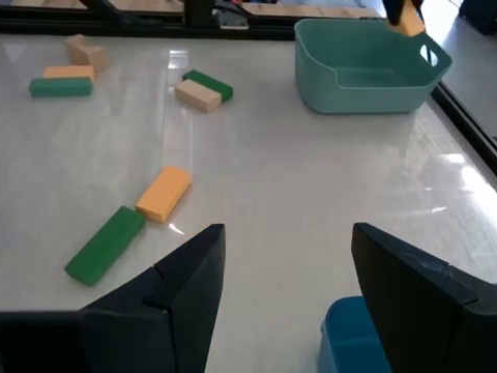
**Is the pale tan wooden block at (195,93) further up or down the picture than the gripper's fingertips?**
Up

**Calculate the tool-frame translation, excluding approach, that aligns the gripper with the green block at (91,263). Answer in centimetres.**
Left by 15.4 centimetres and down by 10.4 centimetres

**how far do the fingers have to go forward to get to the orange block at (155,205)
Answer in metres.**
0.198 metres

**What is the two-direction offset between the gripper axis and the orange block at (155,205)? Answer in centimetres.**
Left by 11.5 centimetres and down by 7.7 centimetres

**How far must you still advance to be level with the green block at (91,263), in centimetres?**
14.0 centimetres

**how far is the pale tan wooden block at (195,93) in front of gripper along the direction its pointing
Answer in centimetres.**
37.3 centimetres

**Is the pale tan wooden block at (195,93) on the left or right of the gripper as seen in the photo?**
Left

